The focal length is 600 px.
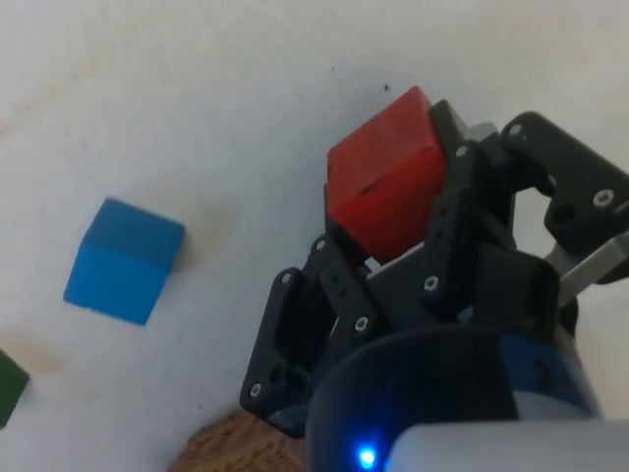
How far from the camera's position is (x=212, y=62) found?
32.0 cm

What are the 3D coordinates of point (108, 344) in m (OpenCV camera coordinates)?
(-0.152, 0.072, 0.439)

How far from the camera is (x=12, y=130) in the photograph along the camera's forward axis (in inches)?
13.48

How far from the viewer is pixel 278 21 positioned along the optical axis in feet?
1.010

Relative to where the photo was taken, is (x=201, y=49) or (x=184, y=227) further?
(x=184, y=227)

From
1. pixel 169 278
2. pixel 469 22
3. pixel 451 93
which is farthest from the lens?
pixel 169 278

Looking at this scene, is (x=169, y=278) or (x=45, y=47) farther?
(x=169, y=278)

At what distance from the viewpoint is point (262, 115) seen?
0.337 metres

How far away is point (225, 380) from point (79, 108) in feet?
0.746

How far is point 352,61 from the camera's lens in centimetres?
31.9

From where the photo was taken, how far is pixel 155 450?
0.510 meters

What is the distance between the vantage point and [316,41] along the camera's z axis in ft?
1.029

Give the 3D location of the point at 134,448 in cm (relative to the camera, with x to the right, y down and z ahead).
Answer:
(-15.4, 17.1, 50.8)

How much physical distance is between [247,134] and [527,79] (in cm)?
15.7

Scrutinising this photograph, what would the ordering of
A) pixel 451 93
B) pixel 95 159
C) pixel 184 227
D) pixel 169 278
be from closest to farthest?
pixel 451 93 → pixel 95 159 → pixel 184 227 → pixel 169 278

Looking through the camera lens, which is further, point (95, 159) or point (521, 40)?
point (95, 159)

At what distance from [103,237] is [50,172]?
5.8 cm

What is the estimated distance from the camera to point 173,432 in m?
0.496

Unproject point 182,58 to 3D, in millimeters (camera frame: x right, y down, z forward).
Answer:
(-71, -100, 319)

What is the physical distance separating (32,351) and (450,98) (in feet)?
1.123

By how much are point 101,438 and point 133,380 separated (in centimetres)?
7.9

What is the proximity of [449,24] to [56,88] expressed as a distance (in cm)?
21.2

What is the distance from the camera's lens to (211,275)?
40.3 cm
